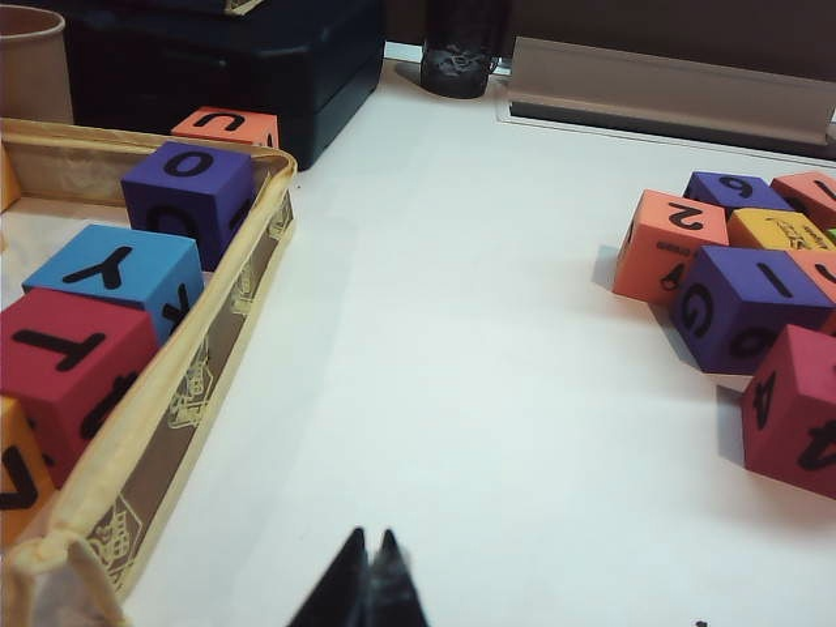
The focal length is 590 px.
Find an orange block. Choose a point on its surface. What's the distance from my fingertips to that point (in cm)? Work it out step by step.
Where the fingertips would meet: pixel (371, 552), depth ≈ 9.5 cm
Orange block: pixel (672, 225), depth ≈ 34.6 cm
Forward = object depth - fingertip depth = 34.6 - 9.5 = 25.1 cm
Right of the fingertips ≈ 15.0 cm
Down from the fingertips ≈ -9.0 cm
Total distance = √(forward² + right² + down²) = √(25.1² + 15.0² + (-9.0)²) = 30.6 cm
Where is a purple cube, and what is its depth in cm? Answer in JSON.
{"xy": [741, 294], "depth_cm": 29.8}
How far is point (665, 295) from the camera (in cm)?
36.4
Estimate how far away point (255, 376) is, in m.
0.284
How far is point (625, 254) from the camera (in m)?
0.360
